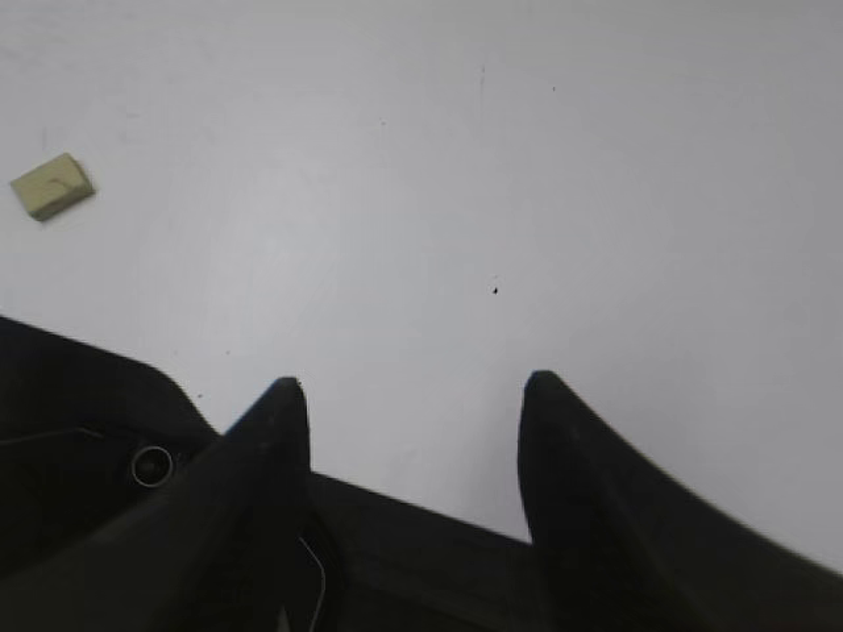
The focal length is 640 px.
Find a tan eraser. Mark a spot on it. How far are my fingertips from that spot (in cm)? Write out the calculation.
Where the fingertips would meet: pixel (418, 427), depth ≈ 12.1 cm
Tan eraser: pixel (54, 184), depth ≈ 32.4 cm
Ahead = object depth − fingertip depth = 32.4 − 12.1 = 20.3 cm
Right of the fingertips ≈ -18.3 cm
Down from the fingertips ≈ -7.8 cm
Straight-line distance = √(ahead² + right² + down²) = √(20.3² + (-18.3)² + (-7.8)²) = 28.4 cm
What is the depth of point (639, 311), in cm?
34.5
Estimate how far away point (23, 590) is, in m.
0.060
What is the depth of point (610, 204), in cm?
35.4
